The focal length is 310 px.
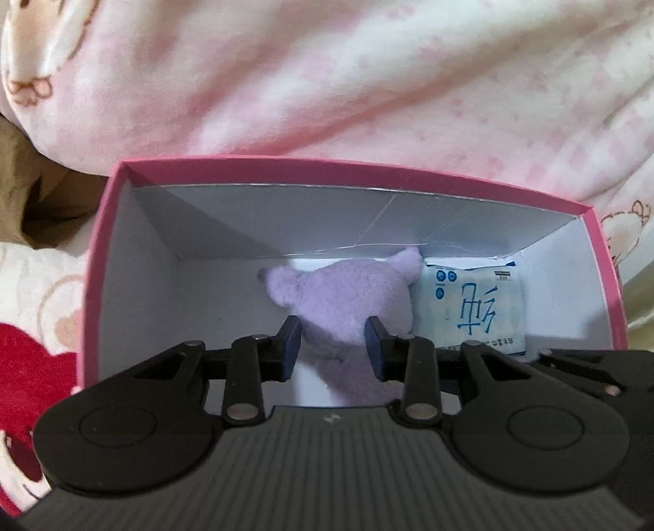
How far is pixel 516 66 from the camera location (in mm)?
119

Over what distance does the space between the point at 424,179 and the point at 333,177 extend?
0.130ft

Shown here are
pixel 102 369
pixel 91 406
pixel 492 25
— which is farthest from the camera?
pixel 492 25

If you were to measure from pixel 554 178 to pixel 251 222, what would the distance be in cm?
19.8

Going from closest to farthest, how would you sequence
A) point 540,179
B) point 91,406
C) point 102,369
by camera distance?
point 91,406
point 102,369
point 540,179

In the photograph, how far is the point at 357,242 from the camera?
0.588 feet

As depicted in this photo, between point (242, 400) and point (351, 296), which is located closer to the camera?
point (242, 400)

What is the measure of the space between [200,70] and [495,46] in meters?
0.145

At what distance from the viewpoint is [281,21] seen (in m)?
0.105

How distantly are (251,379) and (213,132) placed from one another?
0.125m

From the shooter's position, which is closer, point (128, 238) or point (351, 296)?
point (128, 238)

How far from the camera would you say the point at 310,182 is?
120 millimetres

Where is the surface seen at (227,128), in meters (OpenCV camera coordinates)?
(-0.053, -0.065, 0.142)

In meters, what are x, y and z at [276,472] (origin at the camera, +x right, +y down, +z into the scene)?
(-0.009, 0.039, 0.043)

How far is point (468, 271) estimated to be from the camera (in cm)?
21.0

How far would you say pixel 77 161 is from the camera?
13.7cm

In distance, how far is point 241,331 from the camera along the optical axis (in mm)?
182

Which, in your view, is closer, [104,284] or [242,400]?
[242,400]

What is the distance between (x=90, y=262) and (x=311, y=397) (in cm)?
14.8

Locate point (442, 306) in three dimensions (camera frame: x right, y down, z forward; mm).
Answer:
(77, 36, 199)

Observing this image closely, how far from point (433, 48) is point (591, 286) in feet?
0.627

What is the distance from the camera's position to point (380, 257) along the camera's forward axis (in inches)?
8.01

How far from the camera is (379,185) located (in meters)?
0.126
